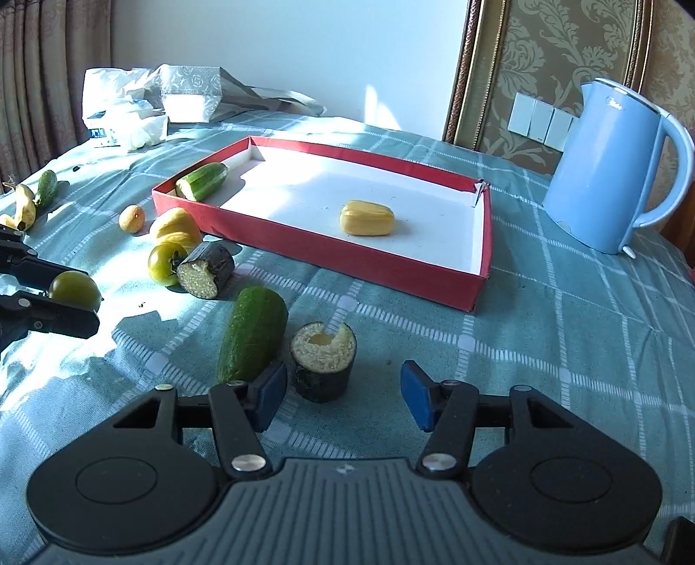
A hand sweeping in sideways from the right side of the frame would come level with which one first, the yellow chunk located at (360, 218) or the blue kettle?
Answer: the blue kettle
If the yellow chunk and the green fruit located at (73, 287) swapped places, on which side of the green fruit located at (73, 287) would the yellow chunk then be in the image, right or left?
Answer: left
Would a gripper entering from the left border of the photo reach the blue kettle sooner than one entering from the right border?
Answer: no
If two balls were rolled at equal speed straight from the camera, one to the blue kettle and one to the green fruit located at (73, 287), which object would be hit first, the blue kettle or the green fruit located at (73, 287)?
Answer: the green fruit
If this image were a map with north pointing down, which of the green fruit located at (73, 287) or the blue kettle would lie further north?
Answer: the green fruit
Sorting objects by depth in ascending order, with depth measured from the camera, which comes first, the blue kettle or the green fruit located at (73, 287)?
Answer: the green fruit
